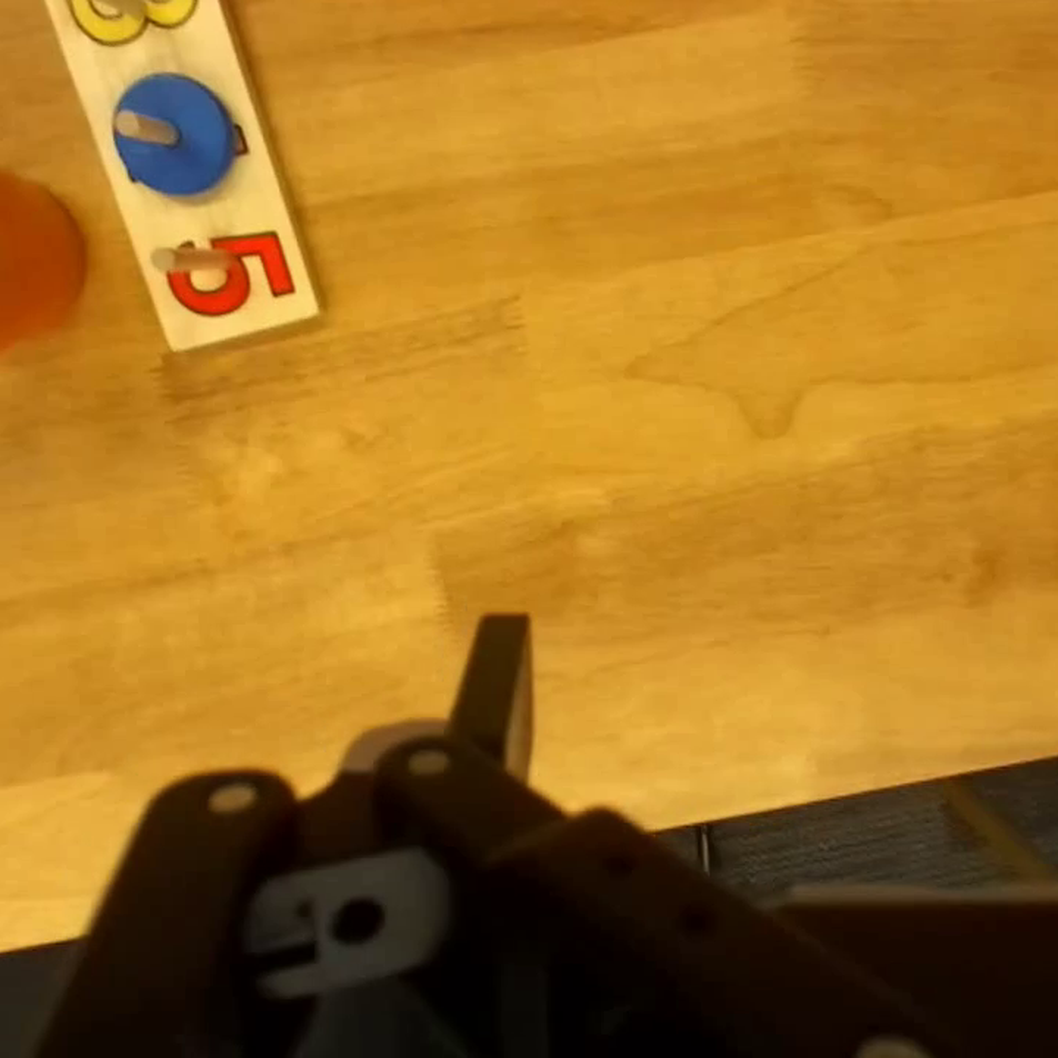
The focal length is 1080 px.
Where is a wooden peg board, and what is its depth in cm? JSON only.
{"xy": [191, 213], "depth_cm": 36.6}
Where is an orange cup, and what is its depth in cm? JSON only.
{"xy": [28, 243], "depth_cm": 33.6}
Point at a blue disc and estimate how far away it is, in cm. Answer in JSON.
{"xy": [199, 144], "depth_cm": 35.2}
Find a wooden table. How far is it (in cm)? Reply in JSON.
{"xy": [794, 513], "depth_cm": 41.5}
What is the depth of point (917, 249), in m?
0.394
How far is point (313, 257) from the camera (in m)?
0.383
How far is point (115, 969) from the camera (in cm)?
8.4
